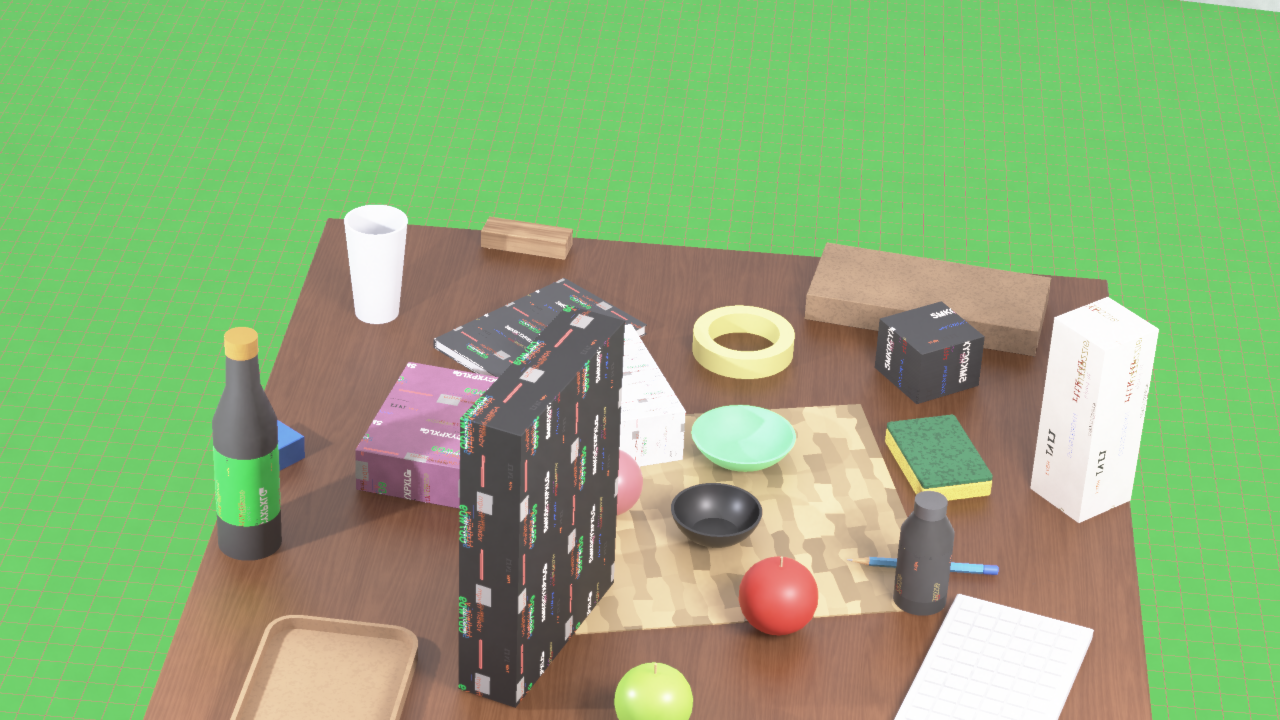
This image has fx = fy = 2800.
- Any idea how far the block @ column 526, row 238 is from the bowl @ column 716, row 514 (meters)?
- 0.53 meters
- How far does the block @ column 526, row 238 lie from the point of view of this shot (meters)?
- 3.11 meters
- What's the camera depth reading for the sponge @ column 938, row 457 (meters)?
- 2.77 meters
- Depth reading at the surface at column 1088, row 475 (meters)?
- 2.70 meters
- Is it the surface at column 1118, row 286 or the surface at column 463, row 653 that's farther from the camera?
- the surface at column 1118, row 286
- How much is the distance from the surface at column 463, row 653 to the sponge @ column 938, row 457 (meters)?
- 0.58 meters
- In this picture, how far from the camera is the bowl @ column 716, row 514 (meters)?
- 2.71 meters
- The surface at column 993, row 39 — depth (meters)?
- 5.23 meters
